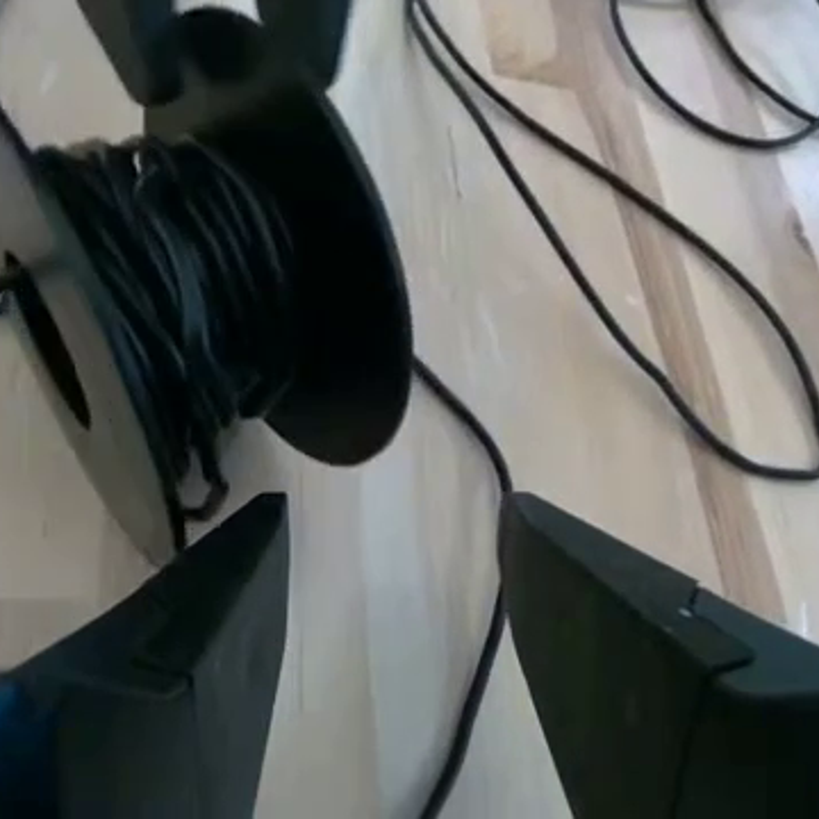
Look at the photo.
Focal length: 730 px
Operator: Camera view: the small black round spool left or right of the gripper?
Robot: left
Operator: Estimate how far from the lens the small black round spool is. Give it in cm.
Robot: 8.6
